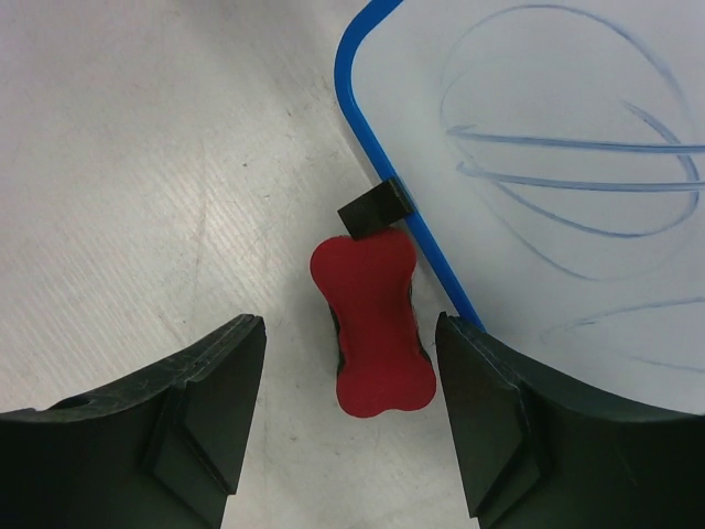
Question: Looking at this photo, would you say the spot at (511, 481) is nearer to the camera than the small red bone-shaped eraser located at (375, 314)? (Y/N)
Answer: Y

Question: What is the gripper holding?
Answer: Nothing, its jaws are open

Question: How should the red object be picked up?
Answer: Gently, across its narrow middle

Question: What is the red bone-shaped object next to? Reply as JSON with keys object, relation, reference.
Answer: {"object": "red bone-shaped object", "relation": "next to", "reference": "blue-edged whiteboard"}

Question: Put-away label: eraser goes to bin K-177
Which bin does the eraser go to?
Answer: The eraser goes to bin K-177.

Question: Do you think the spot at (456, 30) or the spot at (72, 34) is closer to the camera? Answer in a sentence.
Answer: The spot at (456, 30) is closer.

